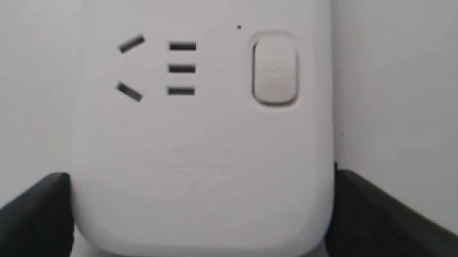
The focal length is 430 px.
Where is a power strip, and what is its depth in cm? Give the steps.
Position in the image: (199, 115)
Edges: (83, 88), (332, 88)
Size in pixels = 332 - 83 = 249 px
Physical size ≈ 6.7 cm
Depth = focal length * physical size / size in pixels = 430 * 6.7 / 249 = 11.6 cm
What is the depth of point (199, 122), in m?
0.11
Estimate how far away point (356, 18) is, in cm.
14.8
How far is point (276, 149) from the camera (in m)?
0.11
